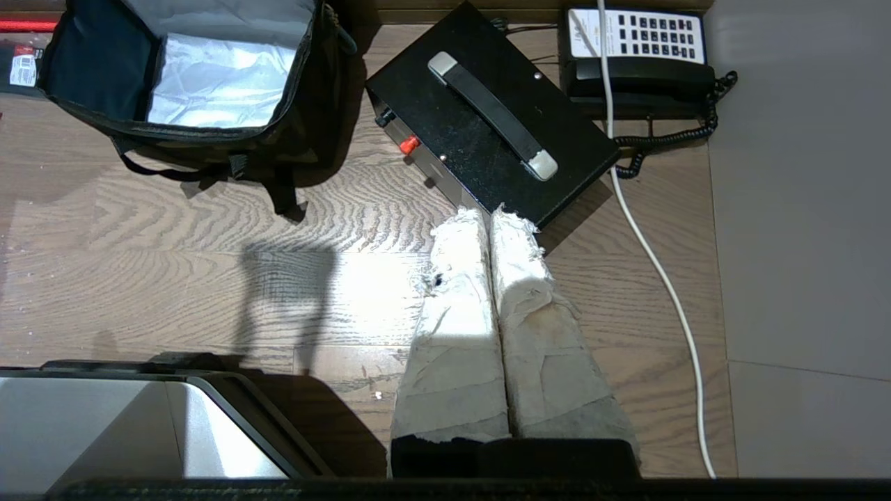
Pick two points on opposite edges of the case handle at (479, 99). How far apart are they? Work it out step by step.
True size ≈ 20.3 cm
Endpoints: (435, 55), (553, 174)
Size in pixels = sqrt((553 - 435)^2 + (174 - 55)^2) = 168 px
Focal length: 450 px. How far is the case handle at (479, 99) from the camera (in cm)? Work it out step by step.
Depth = focal length * true size / size in pixels = 450 * 20.3 / 168 = 54.4 cm
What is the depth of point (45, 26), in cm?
71.0
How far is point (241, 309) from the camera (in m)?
0.644
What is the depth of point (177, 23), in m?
0.665
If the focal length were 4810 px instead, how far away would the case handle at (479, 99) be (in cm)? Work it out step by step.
Depth = focal length * true size / size in pixels = 4810 * 20.3 / 168 = 581.2 cm
